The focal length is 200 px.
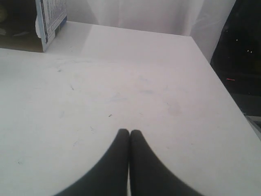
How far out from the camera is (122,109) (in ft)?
1.26

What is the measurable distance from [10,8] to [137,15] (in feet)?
1.38

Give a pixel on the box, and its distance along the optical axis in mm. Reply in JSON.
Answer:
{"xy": [49, 16], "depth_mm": 529}

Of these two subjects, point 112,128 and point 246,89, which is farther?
point 246,89

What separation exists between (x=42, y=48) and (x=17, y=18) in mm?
117

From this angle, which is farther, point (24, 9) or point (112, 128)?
point (24, 9)

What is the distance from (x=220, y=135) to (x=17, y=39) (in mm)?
525

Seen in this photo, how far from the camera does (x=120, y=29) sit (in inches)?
28.45

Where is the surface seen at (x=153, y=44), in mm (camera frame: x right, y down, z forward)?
(77, -148, 654)

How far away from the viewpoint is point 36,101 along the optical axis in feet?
1.22

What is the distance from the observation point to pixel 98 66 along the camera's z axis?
498 mm

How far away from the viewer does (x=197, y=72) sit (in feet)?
1.76

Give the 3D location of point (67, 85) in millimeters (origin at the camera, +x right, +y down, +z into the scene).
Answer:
(-129, -8, 420)

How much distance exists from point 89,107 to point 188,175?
0.20 metres

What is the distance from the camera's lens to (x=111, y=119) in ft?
1.18

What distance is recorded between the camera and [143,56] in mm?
575

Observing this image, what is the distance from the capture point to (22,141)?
0.30 m

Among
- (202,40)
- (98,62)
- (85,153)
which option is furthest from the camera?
(202,40)
